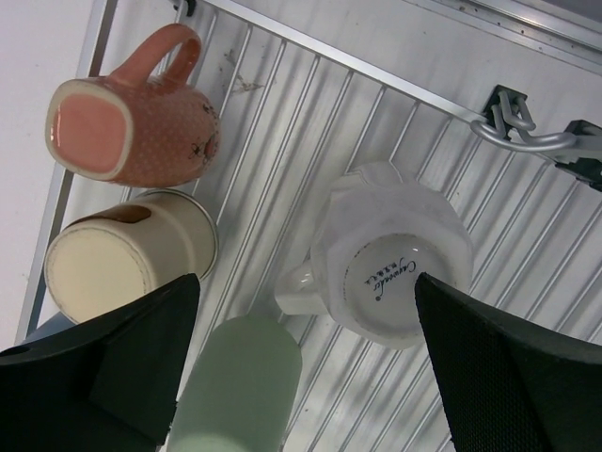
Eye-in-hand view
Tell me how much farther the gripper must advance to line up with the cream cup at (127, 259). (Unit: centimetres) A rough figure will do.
Roughly 3 cm.
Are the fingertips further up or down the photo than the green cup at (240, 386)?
The fingertips are further up in the photo.
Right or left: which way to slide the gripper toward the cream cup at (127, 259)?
Left, judging by the image.
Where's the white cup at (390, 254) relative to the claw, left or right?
The white cup at (390, 254)? right.
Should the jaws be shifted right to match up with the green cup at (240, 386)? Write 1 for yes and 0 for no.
0
